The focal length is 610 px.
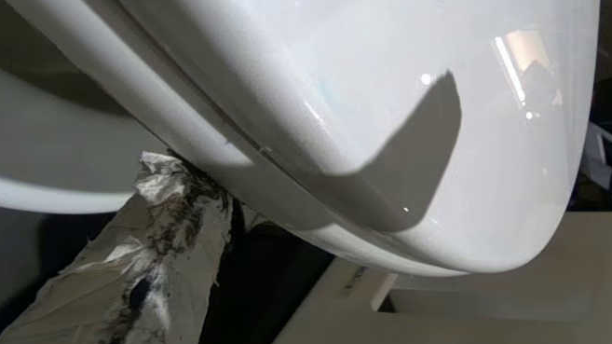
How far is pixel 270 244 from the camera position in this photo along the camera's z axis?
0.54 m

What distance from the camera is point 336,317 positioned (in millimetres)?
395

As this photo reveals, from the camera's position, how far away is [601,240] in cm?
35.2

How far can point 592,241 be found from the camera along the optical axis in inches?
14.00

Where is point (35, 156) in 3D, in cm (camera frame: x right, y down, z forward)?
(-10.2, -0.6, 25.4)

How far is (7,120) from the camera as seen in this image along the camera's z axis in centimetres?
24.5

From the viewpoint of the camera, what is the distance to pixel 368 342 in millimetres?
363

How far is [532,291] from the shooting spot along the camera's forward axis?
34.4 cm

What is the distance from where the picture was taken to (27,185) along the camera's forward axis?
251mm

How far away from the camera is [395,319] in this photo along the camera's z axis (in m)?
0.37

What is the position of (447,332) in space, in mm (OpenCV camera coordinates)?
(83, 94, 344)

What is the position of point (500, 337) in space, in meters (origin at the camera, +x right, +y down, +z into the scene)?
(0.108, 0.093, 0.324)
